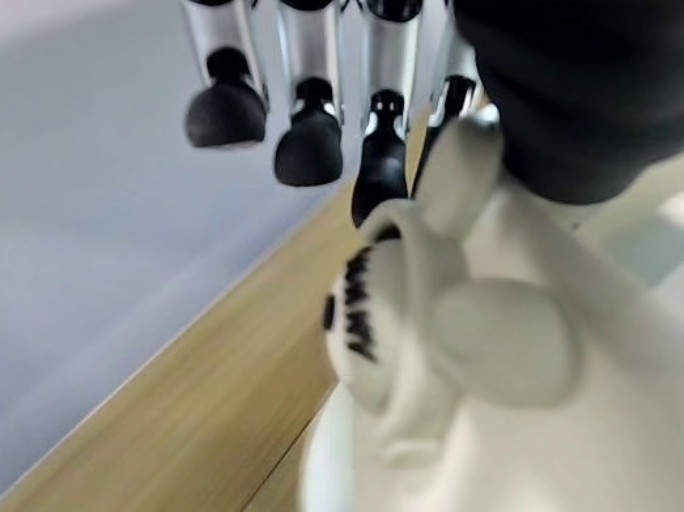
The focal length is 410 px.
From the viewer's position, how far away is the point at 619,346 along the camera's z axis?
73 millimetres

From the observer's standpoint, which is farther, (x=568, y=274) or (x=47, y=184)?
(x=47, y=184)

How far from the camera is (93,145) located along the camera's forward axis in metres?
0.447

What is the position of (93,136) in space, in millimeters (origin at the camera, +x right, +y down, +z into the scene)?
(-253, -122, 444)

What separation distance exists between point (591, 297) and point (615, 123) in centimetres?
3.2

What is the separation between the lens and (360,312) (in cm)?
9.9

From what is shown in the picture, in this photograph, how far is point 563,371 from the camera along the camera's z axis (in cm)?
7.4

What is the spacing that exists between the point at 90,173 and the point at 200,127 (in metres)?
0.400

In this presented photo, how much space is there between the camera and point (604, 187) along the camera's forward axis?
80 millimetres

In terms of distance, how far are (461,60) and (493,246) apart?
0.081 meters

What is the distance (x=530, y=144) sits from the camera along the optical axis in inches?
3.06

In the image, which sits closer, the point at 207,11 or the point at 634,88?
the point at 634,88

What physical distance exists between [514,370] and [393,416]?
38 mm

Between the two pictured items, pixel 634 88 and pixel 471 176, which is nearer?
pixel 634 88

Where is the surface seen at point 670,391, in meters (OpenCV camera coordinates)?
(0.058, 0.024, 0.067)

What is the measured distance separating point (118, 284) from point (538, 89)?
1.737ft

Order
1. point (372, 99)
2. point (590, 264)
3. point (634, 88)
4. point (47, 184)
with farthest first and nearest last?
point (47, 184)
point (372, 99)
point (590, 264)
point (634, 88)

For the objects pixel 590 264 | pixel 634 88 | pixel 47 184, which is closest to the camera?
pixel 634 88

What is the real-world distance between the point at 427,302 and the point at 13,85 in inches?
18.35

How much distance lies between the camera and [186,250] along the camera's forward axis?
1.795 feet

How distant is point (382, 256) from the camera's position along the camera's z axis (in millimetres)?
94

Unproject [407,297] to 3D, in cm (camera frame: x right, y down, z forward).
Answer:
(1.5, 0.9, 9.0)

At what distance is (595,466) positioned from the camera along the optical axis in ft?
0.240
